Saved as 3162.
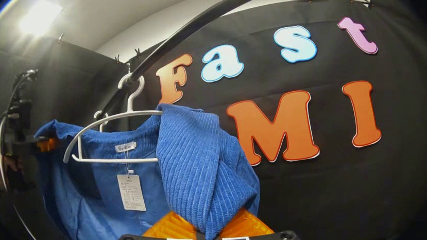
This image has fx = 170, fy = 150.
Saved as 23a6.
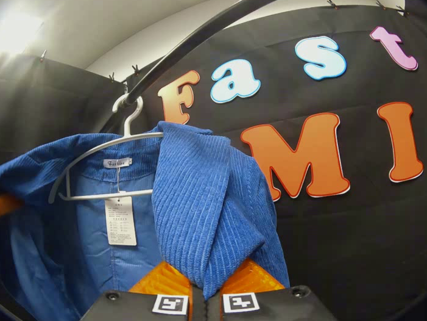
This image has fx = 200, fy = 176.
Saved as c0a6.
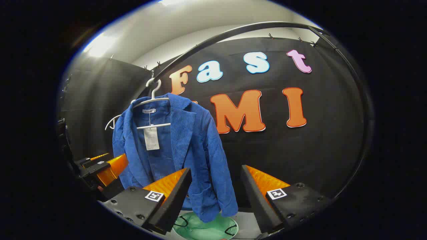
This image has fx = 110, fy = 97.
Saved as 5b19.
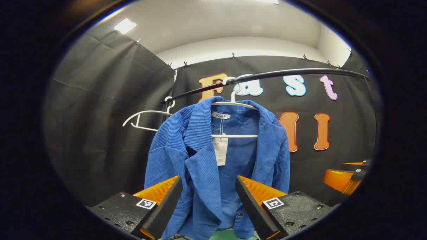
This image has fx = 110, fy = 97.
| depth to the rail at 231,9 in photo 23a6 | 6 in. |
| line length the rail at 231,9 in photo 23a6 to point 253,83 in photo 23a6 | 29 in. |
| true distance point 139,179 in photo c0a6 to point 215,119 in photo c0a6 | 27 in. |
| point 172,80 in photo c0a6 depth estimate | 42 in. |
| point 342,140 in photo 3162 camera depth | 21 in. |
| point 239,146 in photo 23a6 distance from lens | 31 in. |
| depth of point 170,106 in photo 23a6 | 43 in. |
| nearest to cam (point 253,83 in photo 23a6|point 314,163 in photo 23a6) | Point 314,163 in photo 23a6. |
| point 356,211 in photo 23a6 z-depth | 20 in. |
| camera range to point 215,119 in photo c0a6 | 32 in. |
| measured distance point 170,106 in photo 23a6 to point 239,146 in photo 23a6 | 21 in. |
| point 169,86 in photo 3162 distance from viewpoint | 42 in. |
